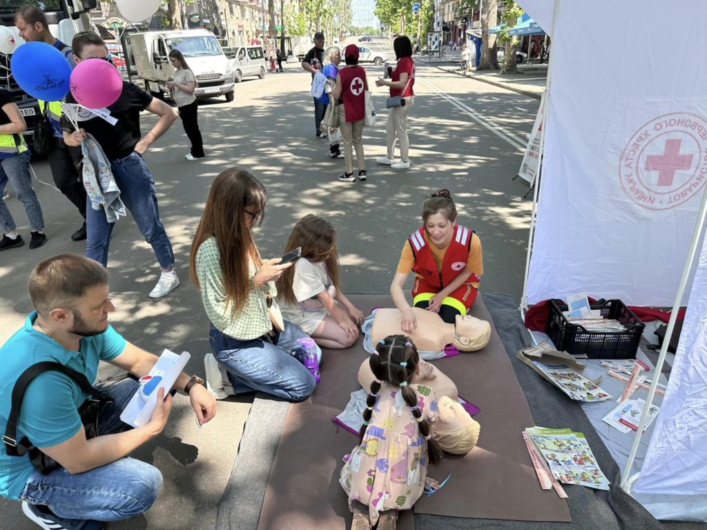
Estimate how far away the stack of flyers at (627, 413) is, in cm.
270.1
